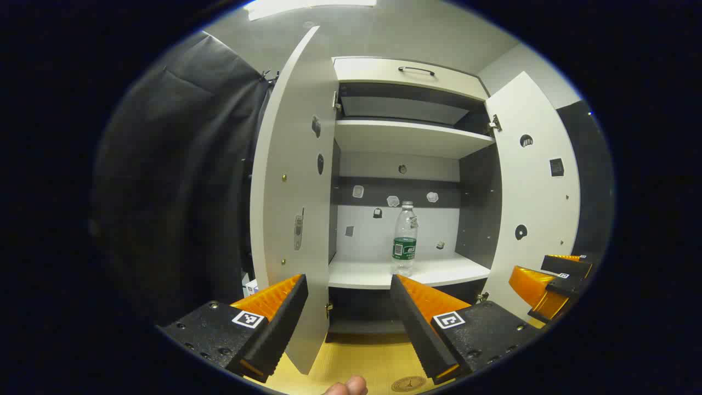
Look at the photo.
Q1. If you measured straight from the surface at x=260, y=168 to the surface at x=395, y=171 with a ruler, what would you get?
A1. ~0.582 metres

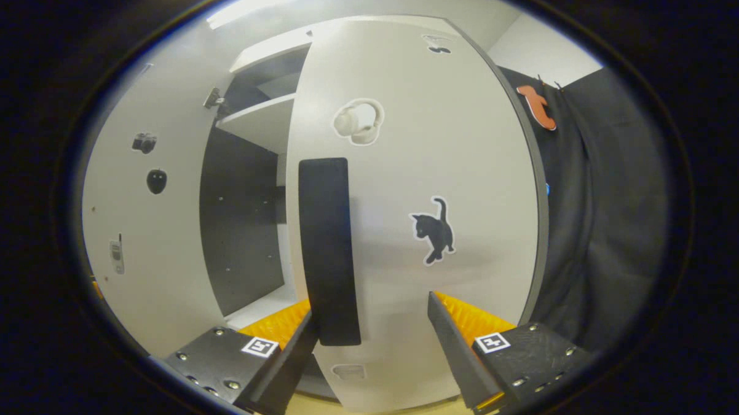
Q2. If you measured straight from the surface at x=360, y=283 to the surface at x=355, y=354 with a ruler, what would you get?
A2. ~0.093 metres

